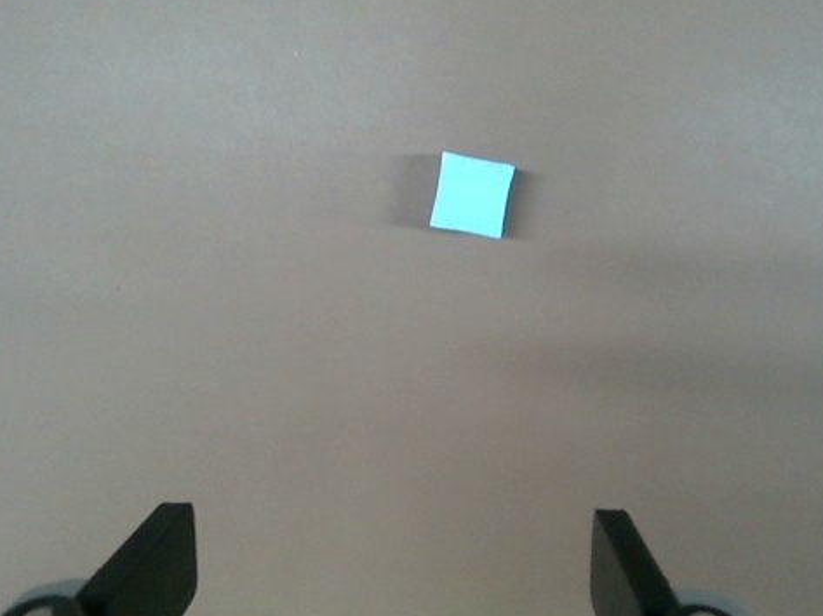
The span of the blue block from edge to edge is 2.2 inches.
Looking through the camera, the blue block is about 21.4 inches away.
